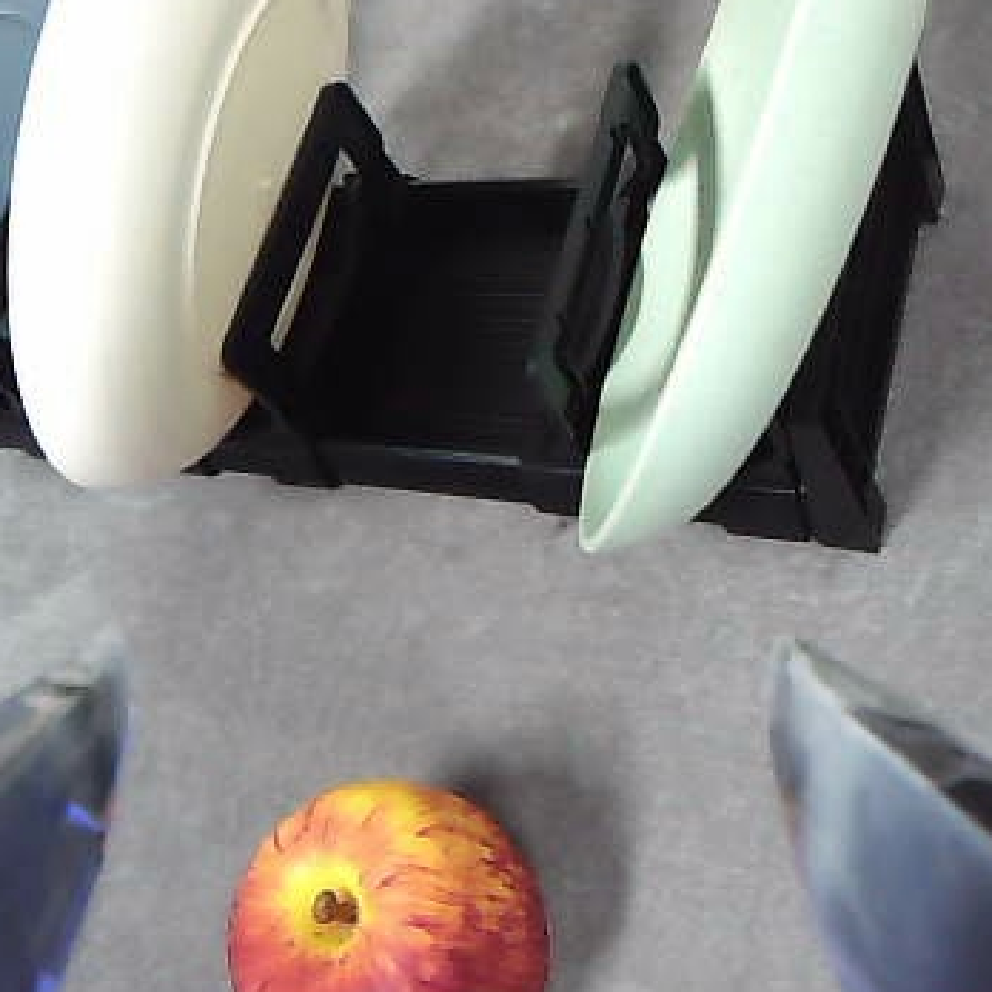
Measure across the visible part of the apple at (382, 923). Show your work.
Actual span ≈ 7.3 cm
Edges: (235, 989), (524, 860)
Span in the image = √((524 - 235)² + (989 - 860)²) = 316 px
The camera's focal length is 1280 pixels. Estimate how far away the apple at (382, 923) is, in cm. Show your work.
Distance = focal length · actual span / span in the image = 1280 · 7.3 / 316 = 29.6 cm
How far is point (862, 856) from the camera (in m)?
0.11
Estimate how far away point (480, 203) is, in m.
0.44
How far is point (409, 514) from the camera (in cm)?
41.6
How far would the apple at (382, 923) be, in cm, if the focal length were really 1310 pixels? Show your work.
Distance = focal length · actual span / span in the image = 1310 · 7.3 / 316 = 30.3 cm
